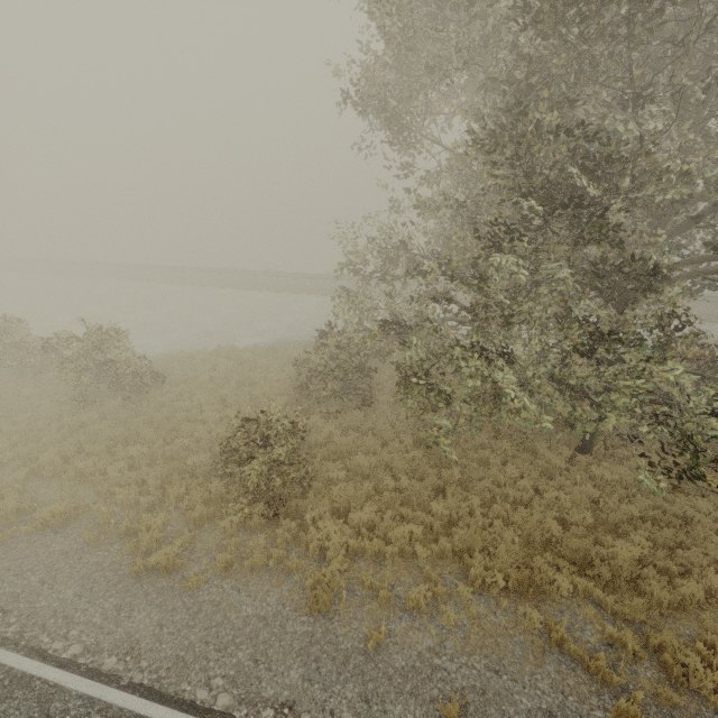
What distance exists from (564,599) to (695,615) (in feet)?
8.06

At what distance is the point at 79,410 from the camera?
13281 mm

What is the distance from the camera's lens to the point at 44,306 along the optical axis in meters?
29.3

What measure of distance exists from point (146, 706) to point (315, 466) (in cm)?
596

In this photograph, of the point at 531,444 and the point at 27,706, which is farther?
the point at 531,444

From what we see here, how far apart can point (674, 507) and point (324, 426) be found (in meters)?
9.79

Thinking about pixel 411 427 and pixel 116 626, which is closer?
pixel 116 626

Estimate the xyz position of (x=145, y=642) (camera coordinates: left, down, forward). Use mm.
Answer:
(3865, 5123, 6492)

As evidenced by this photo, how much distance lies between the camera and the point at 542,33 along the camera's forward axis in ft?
20.3

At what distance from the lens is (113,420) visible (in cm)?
1337

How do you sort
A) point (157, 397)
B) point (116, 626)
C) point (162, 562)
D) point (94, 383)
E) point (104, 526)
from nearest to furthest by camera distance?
point (116, 626) < point (162, 562) < point (104, 526) < point (94, 383) < point (157, 397)

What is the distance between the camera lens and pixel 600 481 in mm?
10117

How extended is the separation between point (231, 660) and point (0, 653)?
3.97 meters

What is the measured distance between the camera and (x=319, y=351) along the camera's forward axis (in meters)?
13.1

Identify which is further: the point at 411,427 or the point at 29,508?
the point at 411,427

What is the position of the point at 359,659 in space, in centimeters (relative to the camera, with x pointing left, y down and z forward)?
(-1, 524, 627)

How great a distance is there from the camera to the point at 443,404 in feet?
30.8

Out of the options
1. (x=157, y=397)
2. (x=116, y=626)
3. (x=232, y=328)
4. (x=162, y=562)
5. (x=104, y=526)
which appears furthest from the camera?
(x=232, y=328)

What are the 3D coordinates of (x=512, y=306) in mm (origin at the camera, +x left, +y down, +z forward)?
(-3426, -1167, 8031)

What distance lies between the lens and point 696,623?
689cm

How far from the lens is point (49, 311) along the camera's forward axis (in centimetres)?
2794
